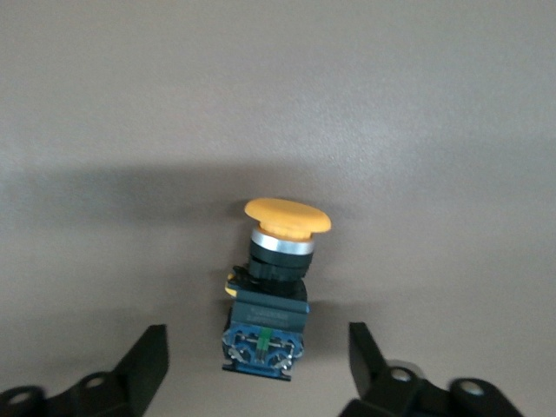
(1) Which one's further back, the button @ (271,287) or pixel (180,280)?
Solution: pixel (180,280)
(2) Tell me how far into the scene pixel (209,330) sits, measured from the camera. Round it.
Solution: 0.17 metres
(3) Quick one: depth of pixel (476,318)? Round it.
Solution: 0.18 metres
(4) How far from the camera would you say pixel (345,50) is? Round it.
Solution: 0.16 metres
